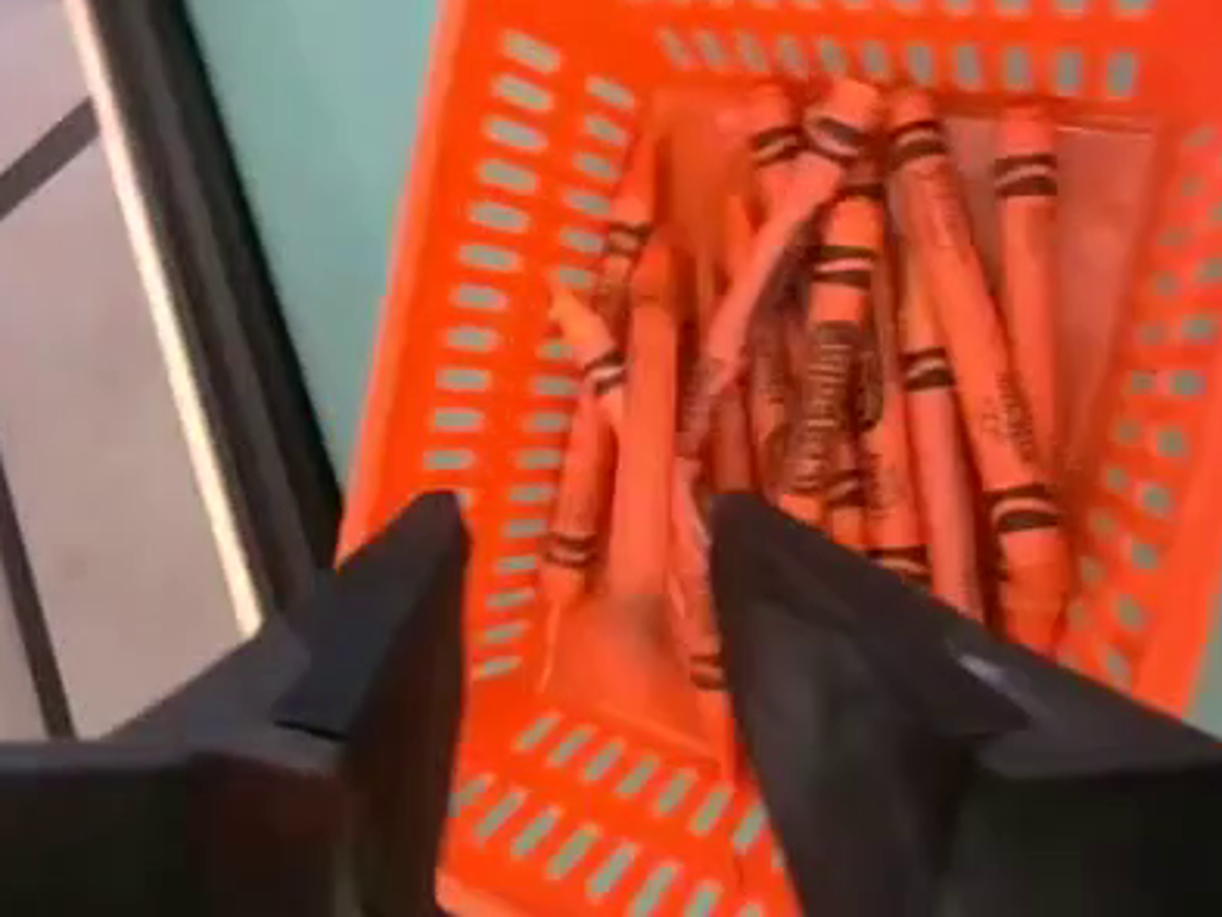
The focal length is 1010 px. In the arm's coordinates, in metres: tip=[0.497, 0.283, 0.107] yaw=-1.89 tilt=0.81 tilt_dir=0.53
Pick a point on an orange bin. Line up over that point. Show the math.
Orange bin: at (1201, 94)
Where the gripper would land: (887, 537)
Error right in the image ≈ 0.056 m
Error up in the image ≈ 0.072 m
Image right, in the arm's axes = (cos(yaw), sin(yaw)) = (cos(-1.89), sin(-1.89)) = (-0.314, -0.949)
Image up, in the arm's axes = (-sin(yaw), cos(yaw)) = (0.949, -0.314)
Move = error right × image right + error up × image up = 0.056 × (-0.314, -0.949) + 0.072 × (0.949, -0.314) = (0.051, -0.076) m
Goal = tip + move = (0.497, 0.283) + (0.051, -0.076) = (0.548, 0.207) m
Length of the move = √(0.051² + (-0.076)²) = 0.092 m
Already lined up (within 0.02 m)? 0.092 ≥ 0.02, so no
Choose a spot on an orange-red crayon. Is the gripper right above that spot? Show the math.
Orange-red crayon: at (1027, 526)
Where the gripper would land: (887, 537)
Error right in the image ≈ 0.025 m
Error up in the image ≈ 0.002 m
Image right, in the arm's axes = (cos(yaw), sin(yaw)) = (cos(-1.89), sin(-1.89)) = (-0.314, -0.949)
Image up, in the arm's axes = (-sin(yaw), cos(yaw)) = (0.949, -0.314)
Move = error right × image right + error up × image up = 0.025 × (-0.314, -0.949) + 0.002 × (0.949, -0.314) = (-0.006, -0.024) m
Goal = tip + move = (0.497, 0.283) + (-0.006, -0.024) = (0.491, 0.259) m
Length of the move = √((-0.006)² + (-0.024)²) = 0.025 m
Lined up (within 0.02 m)? 0.025 ≥ 0.02, so no
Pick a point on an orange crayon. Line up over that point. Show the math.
Orange crayon: at (592, 343)
Where the gripper would land: (887, 537)
Error right in the image ≈ -0.053 m
Error up in the image ≈ 0.040 m
Image right, in the arm's axes = (cos(yaw), sin(yaw)) = (cos(-1.89), sin(-1.89)) = (-0.314, -0.949)
Image up, in the arm's axes = (-sin(yaw), cos(yaw)) = (0.949, -0.314)
Move = error right × image right + error up × image up = -0.053 × (-0.314, -0.949) + 0.040 × (0.949, -0.314) = (0.055, 0.038) m
Goal = tip + move = (0.497, 0.283) + (0.055, 0.038) = (0.552, 0.321) m
Length of the move = √(0.055² + 0.038²) = 0.067 m
Already lined up (within 0.02 m)? 0.067 ≥ 0.02, so no
